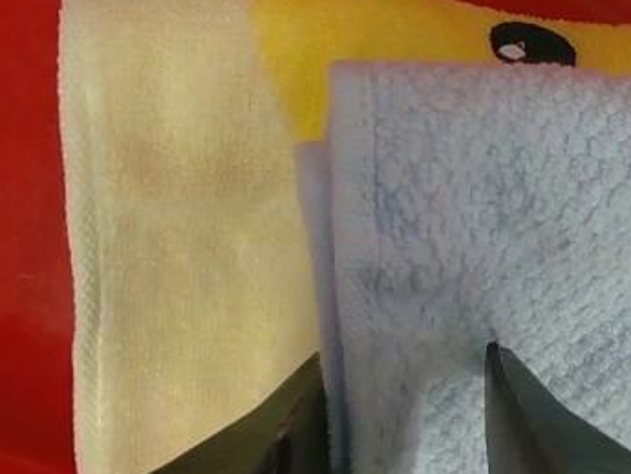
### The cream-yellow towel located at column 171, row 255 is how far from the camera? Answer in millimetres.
~149 millimetres.

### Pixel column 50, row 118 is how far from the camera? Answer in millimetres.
~175 millimetres.

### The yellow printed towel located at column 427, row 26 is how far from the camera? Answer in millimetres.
~138 millimetres.

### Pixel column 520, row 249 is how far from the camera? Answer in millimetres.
~133 millimetres.

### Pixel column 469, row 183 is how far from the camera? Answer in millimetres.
~129 millimetres.

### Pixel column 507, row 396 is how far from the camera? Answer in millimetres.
~116 millimetres.

